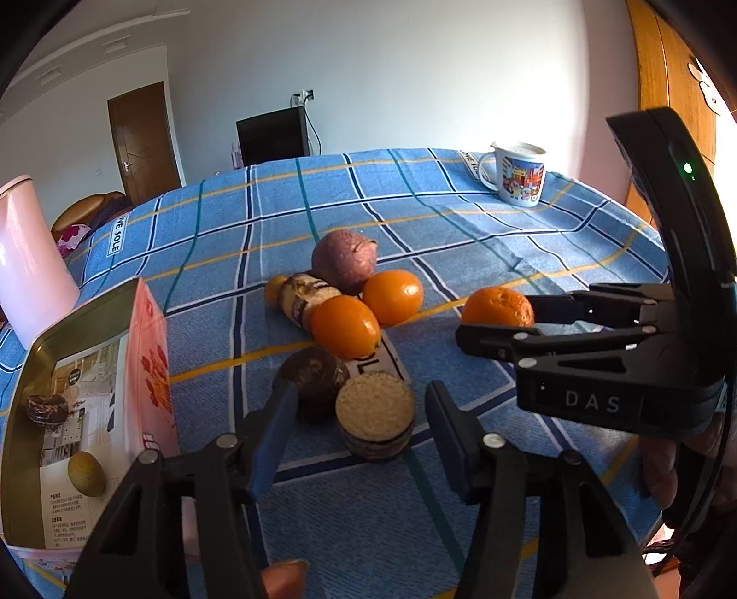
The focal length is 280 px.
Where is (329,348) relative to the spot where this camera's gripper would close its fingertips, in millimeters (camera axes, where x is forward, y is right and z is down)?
(23, -17, -17)

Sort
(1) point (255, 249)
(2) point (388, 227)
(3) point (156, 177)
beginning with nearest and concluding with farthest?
(1) point (255, 249) < (2) point (388, 227) < (3) point (156, 177)

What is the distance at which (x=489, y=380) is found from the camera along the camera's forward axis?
14.6 centimetres

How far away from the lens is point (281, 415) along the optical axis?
0.09m

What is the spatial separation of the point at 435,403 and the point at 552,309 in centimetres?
11.6

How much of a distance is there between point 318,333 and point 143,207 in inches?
16.27

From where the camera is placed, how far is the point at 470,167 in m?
0.42

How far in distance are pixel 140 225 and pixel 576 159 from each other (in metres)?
1.33

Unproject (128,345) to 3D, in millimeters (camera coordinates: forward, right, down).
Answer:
(112, -124, 16)

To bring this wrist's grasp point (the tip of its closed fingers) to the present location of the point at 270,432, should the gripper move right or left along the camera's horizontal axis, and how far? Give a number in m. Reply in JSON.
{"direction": "left", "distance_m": 0.029}

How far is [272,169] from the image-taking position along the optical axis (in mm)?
372

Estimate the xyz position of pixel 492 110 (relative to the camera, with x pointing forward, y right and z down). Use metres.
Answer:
(0.840, 0.544, -0.847)

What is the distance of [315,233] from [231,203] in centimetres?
15.5

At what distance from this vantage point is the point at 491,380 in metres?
0.15

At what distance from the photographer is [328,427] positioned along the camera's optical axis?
0.424ft

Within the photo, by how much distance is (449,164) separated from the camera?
0.42 m

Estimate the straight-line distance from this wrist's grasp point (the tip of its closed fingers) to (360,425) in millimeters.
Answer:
28

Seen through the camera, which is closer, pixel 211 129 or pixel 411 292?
pixel 411 292

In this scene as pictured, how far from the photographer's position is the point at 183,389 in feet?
0.49

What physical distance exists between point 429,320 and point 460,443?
119 mm

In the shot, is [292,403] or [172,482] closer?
[172,482]

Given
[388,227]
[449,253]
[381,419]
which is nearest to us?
[381,419]

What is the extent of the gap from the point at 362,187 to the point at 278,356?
1.000ft

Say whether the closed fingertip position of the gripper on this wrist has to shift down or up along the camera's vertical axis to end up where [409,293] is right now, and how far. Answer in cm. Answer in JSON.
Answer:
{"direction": "up", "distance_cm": 4.9}

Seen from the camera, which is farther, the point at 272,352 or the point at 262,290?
the point at 262,290

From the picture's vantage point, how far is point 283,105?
1.47 metres

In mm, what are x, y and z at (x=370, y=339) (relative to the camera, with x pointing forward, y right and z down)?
(154, 5, 13)
